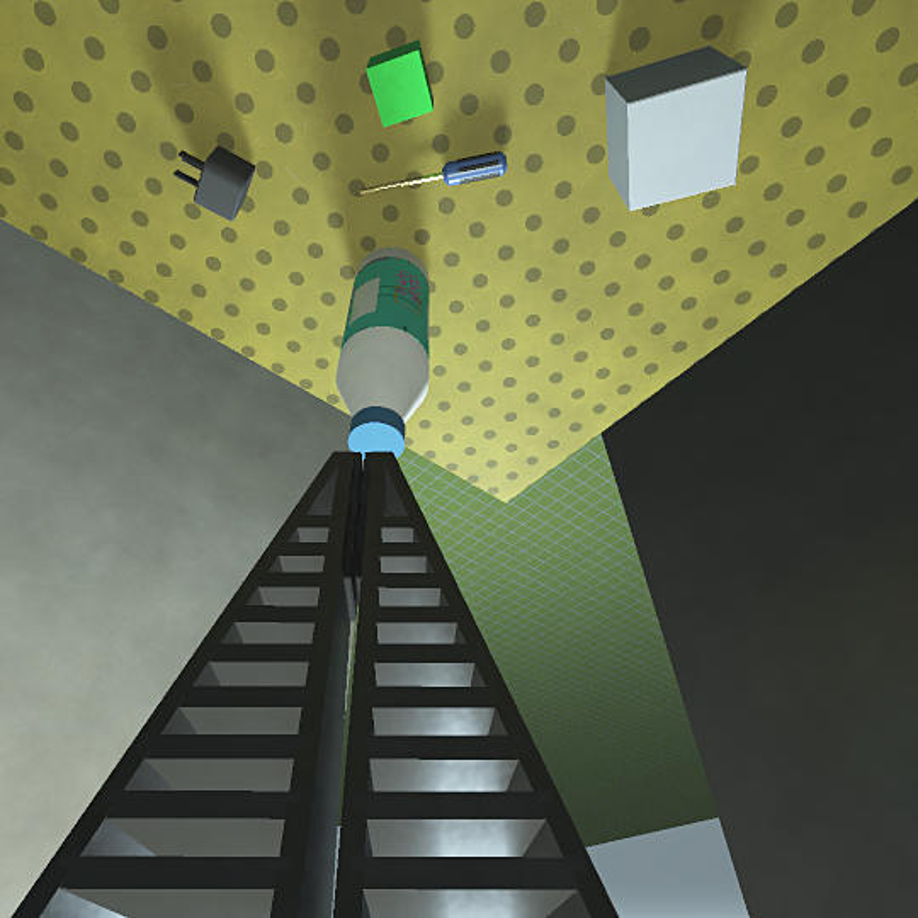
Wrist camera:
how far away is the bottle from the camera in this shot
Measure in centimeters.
32.6 cm

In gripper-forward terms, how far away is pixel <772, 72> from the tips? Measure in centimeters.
29.8 cm

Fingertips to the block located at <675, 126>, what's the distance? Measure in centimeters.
28.6 cm

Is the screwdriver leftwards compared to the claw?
nope

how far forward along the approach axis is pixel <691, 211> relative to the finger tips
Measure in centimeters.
29.8 cm

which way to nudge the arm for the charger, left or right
left

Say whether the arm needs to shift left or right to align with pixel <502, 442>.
right

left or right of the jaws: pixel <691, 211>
right

